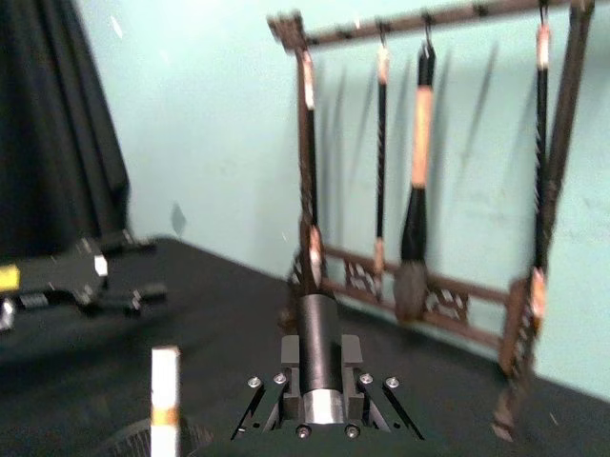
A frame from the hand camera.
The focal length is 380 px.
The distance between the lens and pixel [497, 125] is 34.0 cm.
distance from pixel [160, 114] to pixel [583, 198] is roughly 71.6 cm
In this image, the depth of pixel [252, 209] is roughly 63.4 cm.
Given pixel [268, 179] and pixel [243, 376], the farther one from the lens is pixel [268, 179].
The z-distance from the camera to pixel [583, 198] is 31.0 cm.
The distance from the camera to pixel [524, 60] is 31.3 cm.
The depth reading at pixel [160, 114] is 75.5 cm.
